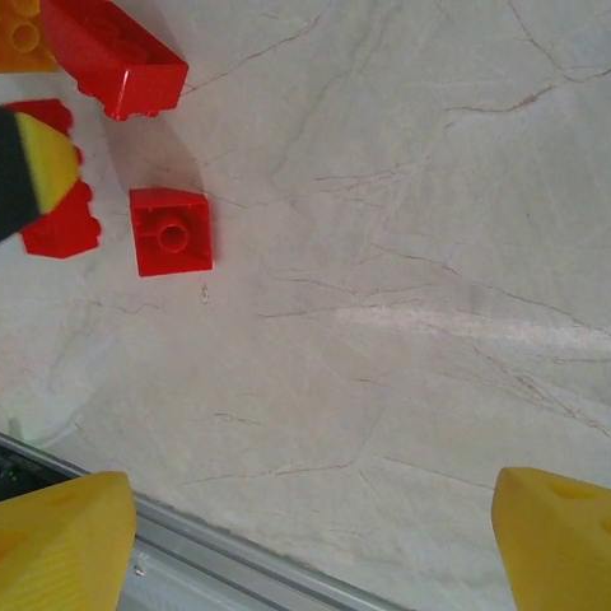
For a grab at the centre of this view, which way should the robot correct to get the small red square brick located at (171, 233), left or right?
left
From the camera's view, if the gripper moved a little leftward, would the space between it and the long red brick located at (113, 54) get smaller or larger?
smaller
